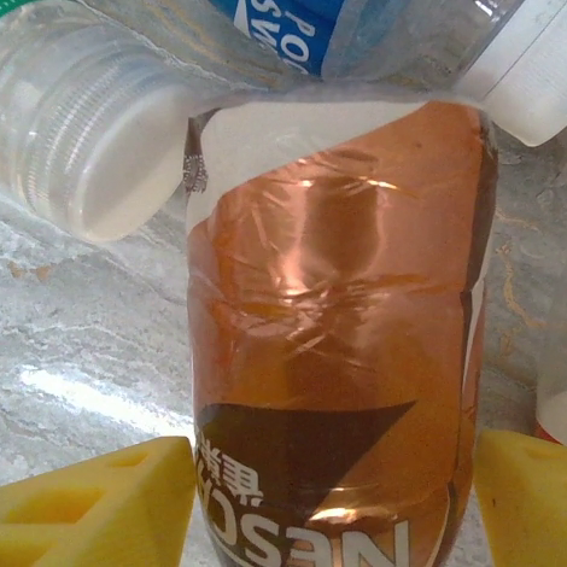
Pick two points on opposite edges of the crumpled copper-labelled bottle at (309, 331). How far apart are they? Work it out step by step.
Real size ≈ 4.6 cm
Edges: (190, 331), (477, 331)
Size in the image = 477 − 190 = 287 px
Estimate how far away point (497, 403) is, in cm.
12.7
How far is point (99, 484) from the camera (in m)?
0.071
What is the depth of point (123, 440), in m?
0.132
